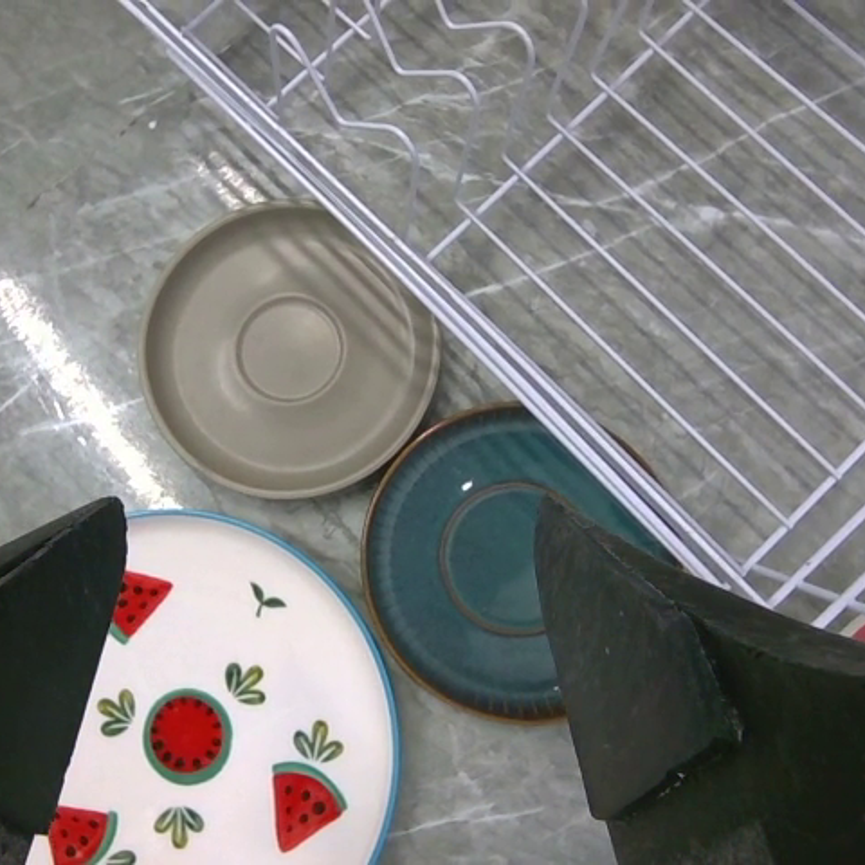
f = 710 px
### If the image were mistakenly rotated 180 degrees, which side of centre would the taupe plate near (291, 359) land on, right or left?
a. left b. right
b

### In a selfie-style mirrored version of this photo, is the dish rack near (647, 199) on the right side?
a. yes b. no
b

